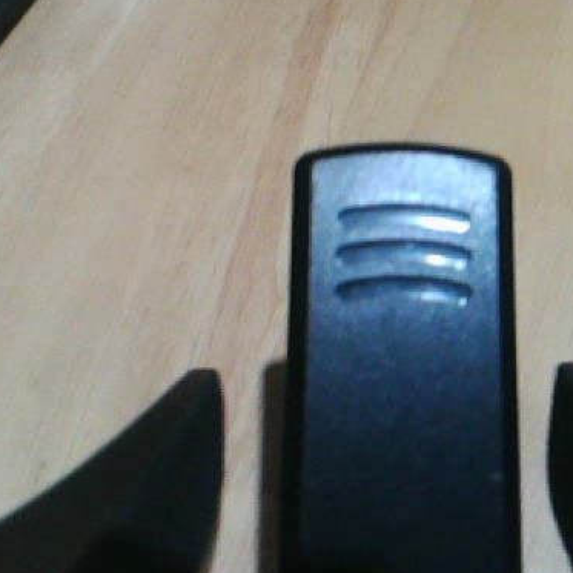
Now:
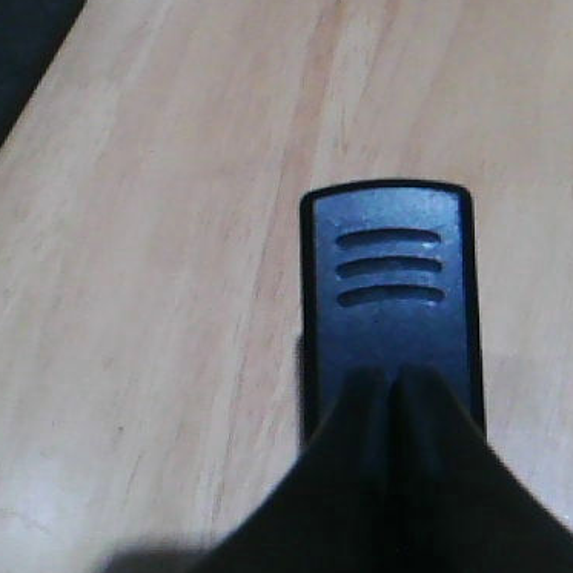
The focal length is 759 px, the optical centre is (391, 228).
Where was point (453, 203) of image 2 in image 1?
[490, 177]
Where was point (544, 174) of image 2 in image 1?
[551, 196]
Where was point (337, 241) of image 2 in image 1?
[339, 216]
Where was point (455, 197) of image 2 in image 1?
[492, 170]
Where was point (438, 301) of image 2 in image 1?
[465, 300]
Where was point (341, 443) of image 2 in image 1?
on the gripper
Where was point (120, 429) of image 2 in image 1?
[42, 462]
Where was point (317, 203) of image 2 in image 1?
[316, 167]
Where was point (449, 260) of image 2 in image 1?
[481, 248]
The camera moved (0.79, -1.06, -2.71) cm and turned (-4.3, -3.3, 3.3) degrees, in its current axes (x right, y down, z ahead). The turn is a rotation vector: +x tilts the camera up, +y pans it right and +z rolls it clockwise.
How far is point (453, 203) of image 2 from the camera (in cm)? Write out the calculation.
In image 1: (490, 177)
Lens distortion: small
Without the rotation = (490, 177) rotated by (4.3, 3.3, -3.3) degrees = (531, 112)
Parallax in y = 112 - 203 = -91 px
Pixels from centre = 112 - 228 = -116 px
Depth = (focal length * move down - pixels from centre * move ahead) / parallax = (759 * (-1.06) - (-116) * (-2.71)) / (-91) = (-804.54 - 314.36) / (-91) = -1118.9 / (-91) = 12.3 cm
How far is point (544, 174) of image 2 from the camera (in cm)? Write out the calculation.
In image 1: (551, 196)
Lens distortion: small
Without the rotation = (551, 196) rotated by (4.3, 3.3, -3.3) degrees = (595, 127)
Parallax in x = 595 - 544 = 51 px
Pixels from centre = 595 - 391 = 204 px
Depth = (focal length * move right - pixels from centre * move ahead) / parallax = (759 * 0.79 - 204 * (-2.71)) / 51 = (599.61 - (-552.84)) / 51 = 1152.45 / 51 = 22.6 cm
